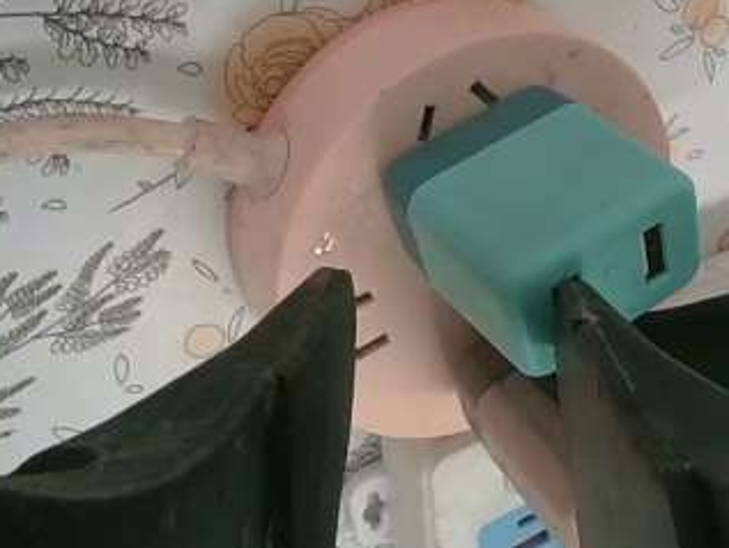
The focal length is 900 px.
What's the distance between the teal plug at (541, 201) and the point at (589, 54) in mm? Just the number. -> 53
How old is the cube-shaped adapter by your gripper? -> I can't tell its age from the photo.
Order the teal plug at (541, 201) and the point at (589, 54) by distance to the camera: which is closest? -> teal plug at (541, 201)
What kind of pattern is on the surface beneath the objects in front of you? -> Flowers and leafy sprigs on white.
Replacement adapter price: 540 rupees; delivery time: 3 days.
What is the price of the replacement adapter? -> 540 rupees.
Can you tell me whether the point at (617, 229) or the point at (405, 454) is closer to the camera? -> point at (617, 229)
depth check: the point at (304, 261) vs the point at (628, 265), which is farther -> point at (304, 261)
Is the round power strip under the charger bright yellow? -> No, it's pink.
